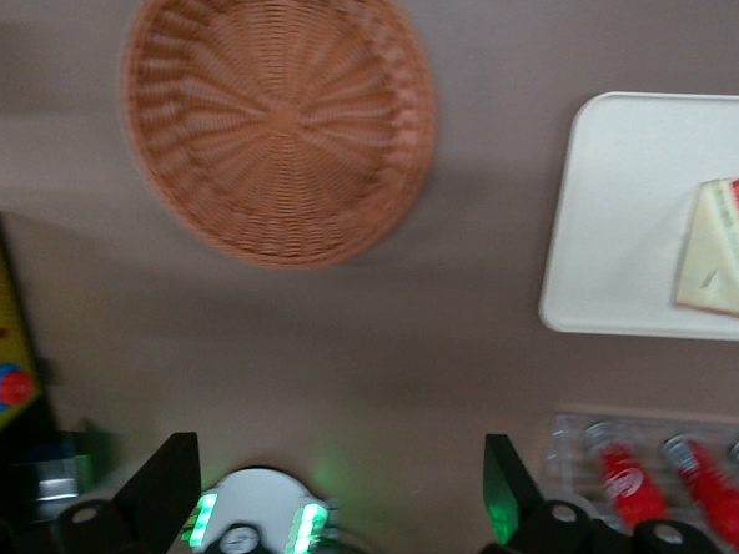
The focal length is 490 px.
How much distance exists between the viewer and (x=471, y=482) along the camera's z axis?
27.08 inches

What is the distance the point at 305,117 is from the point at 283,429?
42.0 centimetres

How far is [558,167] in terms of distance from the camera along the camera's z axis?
49.7 centimetres

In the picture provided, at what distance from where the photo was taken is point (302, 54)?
464 mm

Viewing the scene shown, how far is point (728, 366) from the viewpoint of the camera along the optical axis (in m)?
0.58

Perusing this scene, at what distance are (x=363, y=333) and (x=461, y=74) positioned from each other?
1.024ft

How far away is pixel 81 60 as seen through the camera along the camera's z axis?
0.49m

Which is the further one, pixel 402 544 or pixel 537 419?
pixel 402 544

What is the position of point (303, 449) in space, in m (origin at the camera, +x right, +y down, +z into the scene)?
(-0.093, 0.246, 0.687)

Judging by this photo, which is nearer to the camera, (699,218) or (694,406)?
(699,218)

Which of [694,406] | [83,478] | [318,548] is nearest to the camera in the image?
[694,406]

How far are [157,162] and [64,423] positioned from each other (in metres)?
0.45

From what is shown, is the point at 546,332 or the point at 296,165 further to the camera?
the point at 546,332

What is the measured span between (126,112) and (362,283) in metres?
0.29

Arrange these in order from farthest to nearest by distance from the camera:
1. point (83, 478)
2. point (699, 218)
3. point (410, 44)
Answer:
point (83, 478)
point (699, 218)
point (410, 44)

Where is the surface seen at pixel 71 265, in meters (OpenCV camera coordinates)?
(-0.360, -0.014, 0.593)

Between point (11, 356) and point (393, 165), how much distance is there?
20.71 inches

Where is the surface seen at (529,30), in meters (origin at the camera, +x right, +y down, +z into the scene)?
(0.150, -0.230, 0.449)

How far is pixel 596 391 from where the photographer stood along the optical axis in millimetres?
607

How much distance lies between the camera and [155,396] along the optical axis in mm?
667

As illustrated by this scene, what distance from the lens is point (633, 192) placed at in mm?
500

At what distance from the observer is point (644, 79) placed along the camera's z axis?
45.7 cm

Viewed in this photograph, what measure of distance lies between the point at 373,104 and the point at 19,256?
1.531ft
